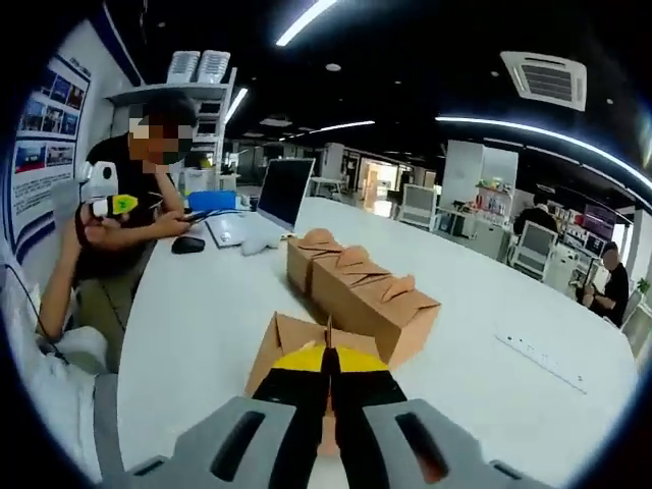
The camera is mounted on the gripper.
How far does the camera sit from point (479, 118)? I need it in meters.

Close to 2.698 meters.

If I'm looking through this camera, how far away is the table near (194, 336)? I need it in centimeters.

Looks like 24.3 centimeters.

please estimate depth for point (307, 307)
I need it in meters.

0.364 meters, roughly.

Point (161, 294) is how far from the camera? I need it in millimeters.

About 304 millimeters from the camera.

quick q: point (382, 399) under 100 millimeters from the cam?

yes

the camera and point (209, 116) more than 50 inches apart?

yes

